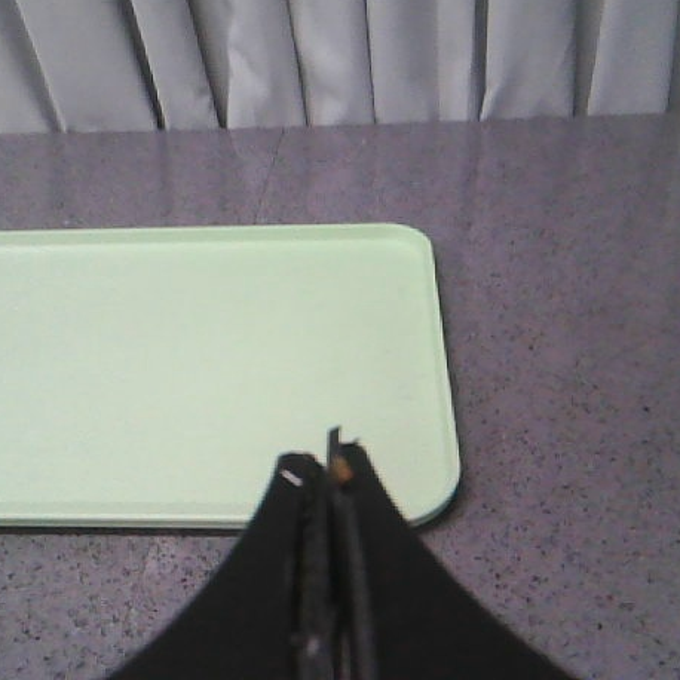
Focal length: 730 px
Estimate the straight-line distance from the gripper tips to the rectangular light green tray at <72, 376>. Give it in meters. A rough figure will do.
Answer: 0.33
